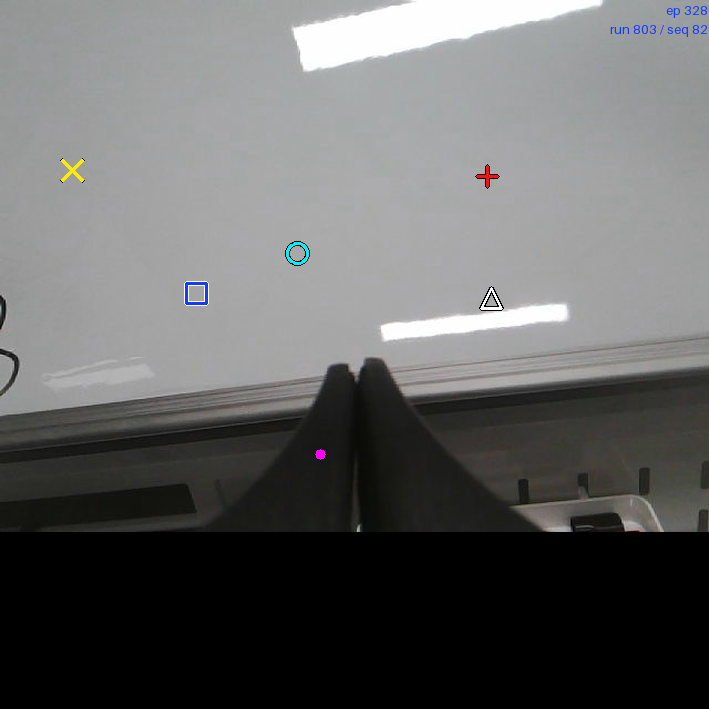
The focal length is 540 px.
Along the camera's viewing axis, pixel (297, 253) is 13.1 in out.
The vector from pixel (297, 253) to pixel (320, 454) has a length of 10.2 in.
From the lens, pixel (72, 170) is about 14.5 in away.
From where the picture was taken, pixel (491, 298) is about 12.3 in away.
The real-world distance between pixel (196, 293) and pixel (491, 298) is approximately 7.0 in.
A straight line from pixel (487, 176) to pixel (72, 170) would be 10.7 in long.
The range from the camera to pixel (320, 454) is 3.1 in.
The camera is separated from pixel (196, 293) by 13.3 in.
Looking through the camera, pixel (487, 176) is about 12.8 in away.
